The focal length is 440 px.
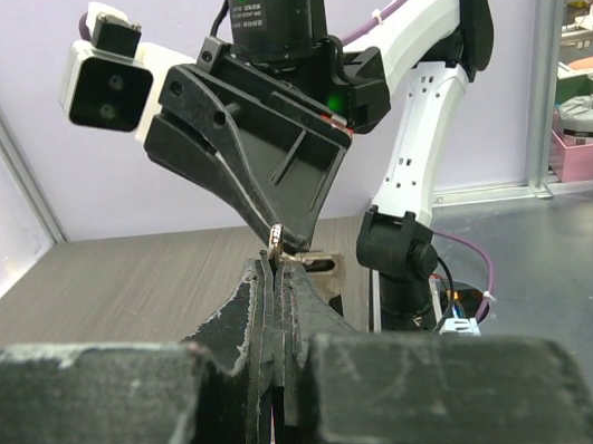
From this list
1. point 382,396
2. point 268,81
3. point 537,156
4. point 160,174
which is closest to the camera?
point 382,396

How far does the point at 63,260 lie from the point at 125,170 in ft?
0.802

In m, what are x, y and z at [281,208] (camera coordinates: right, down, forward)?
(-0.006, -0.006, 0.179)

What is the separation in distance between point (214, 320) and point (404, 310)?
0.500m

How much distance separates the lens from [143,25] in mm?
727

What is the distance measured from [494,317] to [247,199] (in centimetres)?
47.7

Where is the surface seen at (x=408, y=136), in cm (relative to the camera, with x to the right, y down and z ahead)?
(13.0, -10.0, 51.5)

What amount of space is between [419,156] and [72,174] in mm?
736

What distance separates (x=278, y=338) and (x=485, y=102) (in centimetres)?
75.8

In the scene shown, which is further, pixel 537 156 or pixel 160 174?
pixel 160 174

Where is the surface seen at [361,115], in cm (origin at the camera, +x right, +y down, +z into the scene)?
(4.9, -8.2, 33.7)

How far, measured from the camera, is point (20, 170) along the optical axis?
2.957ft

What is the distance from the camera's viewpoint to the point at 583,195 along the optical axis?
2.437 feet

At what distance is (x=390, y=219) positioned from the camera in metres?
0.514

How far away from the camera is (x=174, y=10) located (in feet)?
2.326

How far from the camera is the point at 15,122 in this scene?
0.861m

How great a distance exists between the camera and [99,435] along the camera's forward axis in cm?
3.0

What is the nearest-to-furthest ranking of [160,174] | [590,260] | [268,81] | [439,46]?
[268,81]
[439,46]
[590,260]
[160,174]

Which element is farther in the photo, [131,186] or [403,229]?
[131,186]

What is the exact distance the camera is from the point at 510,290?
0.591 m

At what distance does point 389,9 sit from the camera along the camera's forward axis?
0.418m

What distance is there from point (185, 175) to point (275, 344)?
0.522ft

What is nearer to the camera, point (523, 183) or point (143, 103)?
point (143, 103)
